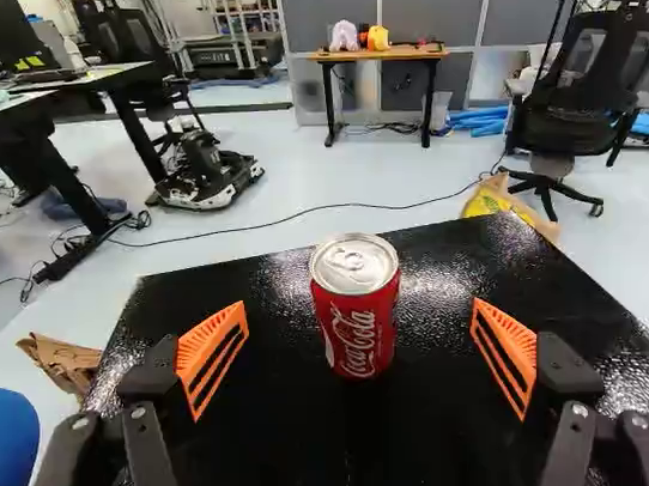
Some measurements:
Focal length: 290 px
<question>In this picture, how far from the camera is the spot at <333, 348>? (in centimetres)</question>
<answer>20 cm</answer>
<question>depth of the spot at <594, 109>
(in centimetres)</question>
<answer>119 cm</answer>
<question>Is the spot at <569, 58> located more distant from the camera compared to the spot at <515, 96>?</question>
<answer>no</answer>
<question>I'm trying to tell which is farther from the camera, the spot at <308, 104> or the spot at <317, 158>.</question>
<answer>the spot at <308, 104></answer>
